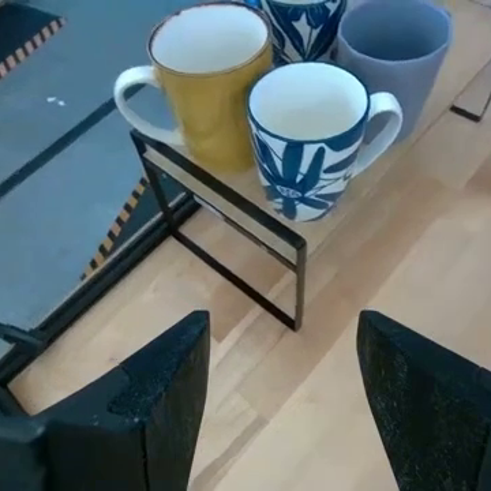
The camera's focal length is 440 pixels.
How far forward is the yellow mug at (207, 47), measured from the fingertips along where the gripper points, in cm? 27.5 centimeters.
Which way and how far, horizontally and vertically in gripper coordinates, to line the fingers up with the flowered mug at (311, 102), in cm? 3.7 centimeters to the right / 4.7 centimeters up.
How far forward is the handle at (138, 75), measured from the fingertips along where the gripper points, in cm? 27.3 centimeters.
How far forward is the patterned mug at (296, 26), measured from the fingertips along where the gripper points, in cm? 37.5 centimeters.
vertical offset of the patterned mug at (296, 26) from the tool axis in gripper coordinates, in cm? 11.3 centimeters up.
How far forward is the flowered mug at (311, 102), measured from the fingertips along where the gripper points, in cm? 22.4 centimeters.
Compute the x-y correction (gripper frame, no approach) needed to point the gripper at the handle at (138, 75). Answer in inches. 3.6 inches to the left / 2.6 inches up.
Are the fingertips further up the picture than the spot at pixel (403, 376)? Yes.
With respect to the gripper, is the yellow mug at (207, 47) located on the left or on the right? Left.
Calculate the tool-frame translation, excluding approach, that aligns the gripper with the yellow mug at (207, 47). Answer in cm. 3.7 centimeters to the left / 8.7 centimeters up.
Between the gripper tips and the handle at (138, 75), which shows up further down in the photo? The gripper tips.
